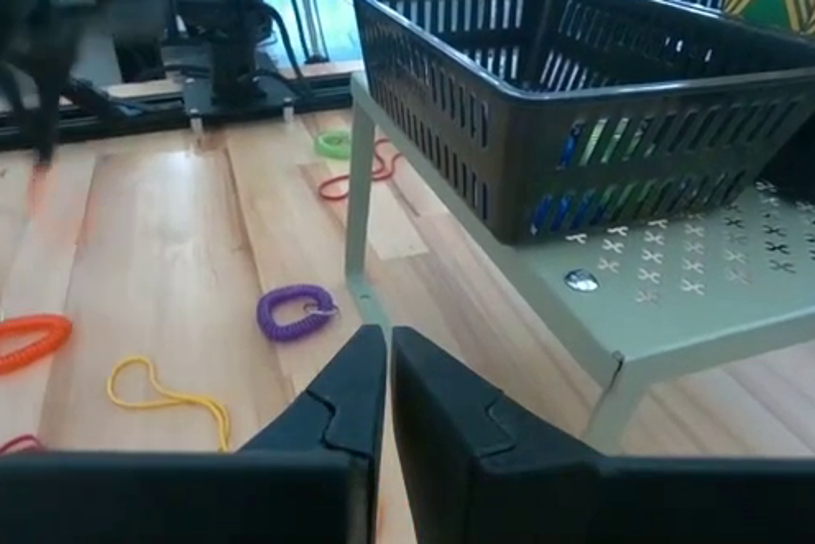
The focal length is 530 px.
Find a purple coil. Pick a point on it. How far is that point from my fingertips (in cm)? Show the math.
Where the fingertips would meet: at (395, 344), depth ≈ 10.9 cm
Purple coil: at (280, 332), depth ≈ 34.4 cm
Forward = object depth - fingertip depth = 34.4 - 10.9 = 23.5 cm
Right of the fingertips ≈ -5.1 cm
Down from the fingertips ≈ 3.2 cm
Total distance = sqrt(forward^2 + right^2 + down^2) = sqrt(23.5^2 + (-5.1)^2 + 3.2^2) = 24.3 cm
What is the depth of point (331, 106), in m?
0.656
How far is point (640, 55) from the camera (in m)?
0.212
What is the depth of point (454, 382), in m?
0.078
